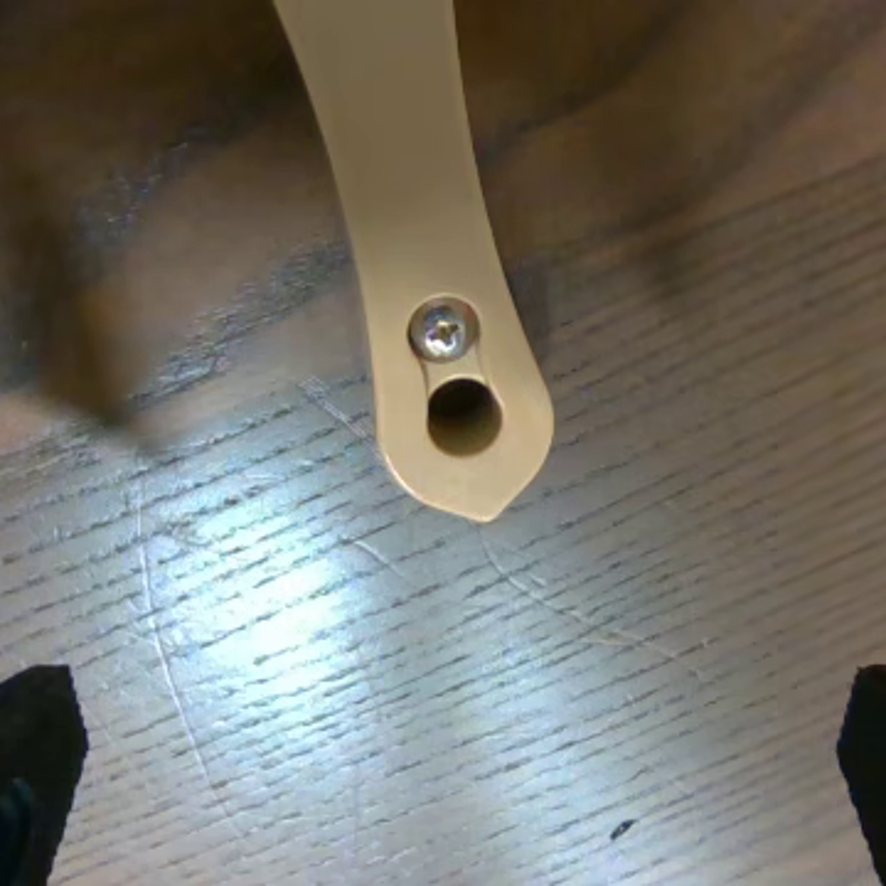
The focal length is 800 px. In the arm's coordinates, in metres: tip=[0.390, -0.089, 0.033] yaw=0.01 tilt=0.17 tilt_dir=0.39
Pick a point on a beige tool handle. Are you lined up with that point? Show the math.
Beige tool handle: pixel (466, 422)
Where the gripper would land: (414, 553)
Error right in the image ≈ 0.006 m
Error up in the image ≈ 0.028 m
Image right, in the arm's axes = (cos(yaw), sin(yaw)) = (cos(0.01), sin(0.01)) = (1.000, 0.010)
Image up, in the arm's axes = (-sin(yaw), cos(yaw)) = (-0.010, 1.000)
Move = error right × image right + error up × image up = 0.006 × (1.000, 0.010) + 0.028 × (-0.010, 1.000) = (0.006, 0.028) m
Target = tip + move = (0.390, -0.089) + (0.006, 0.028) = (0.396, -0.061) m
Length of the move = √(0.006² + 0.028²) = 0.029 m
Lined up (within 0.02 m)? 0.029 ≥ 0.02, so no
